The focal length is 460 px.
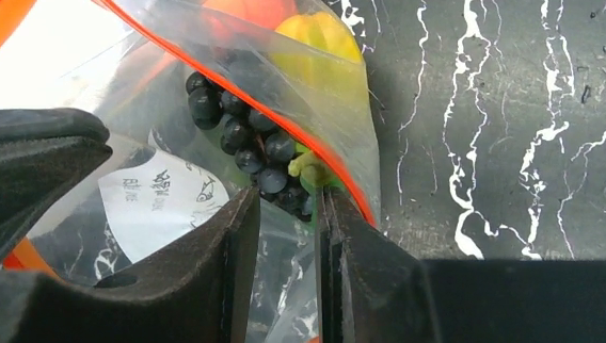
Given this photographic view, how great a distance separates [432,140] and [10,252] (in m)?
0.293

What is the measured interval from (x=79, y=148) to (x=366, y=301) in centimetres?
9.7

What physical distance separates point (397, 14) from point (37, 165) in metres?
0.306

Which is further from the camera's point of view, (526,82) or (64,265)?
(64,265)

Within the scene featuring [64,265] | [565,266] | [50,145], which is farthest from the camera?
[64,265]

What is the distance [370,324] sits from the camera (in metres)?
0.063

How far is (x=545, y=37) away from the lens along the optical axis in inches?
12.95

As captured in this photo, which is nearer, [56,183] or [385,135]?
[56,183]

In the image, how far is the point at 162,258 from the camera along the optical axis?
92mm

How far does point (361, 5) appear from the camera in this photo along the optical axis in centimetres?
37.1

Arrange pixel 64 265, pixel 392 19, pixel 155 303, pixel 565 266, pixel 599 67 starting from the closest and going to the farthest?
pixel 565 266, pixel 155 303, pixel 599 67, pixel 392 19, pixel 64 265

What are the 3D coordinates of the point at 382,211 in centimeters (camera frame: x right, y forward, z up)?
(6.5, 38.1, -3.2)

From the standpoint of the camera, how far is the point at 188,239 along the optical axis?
0.342 feet

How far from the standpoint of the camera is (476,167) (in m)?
0.353

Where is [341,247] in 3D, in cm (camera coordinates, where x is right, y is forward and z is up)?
(0.9, 10.3, -1.7)

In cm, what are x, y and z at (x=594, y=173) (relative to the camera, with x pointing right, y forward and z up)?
(21.0, 32.7, -0.1)

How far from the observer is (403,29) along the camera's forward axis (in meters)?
0.362

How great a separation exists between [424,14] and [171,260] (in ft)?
1.063

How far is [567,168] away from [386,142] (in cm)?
13.3

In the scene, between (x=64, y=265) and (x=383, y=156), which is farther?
(x=64, y=265)

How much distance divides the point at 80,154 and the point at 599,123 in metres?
0.337

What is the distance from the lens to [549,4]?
0.326 meters

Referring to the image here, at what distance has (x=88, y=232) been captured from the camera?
1.588 ft
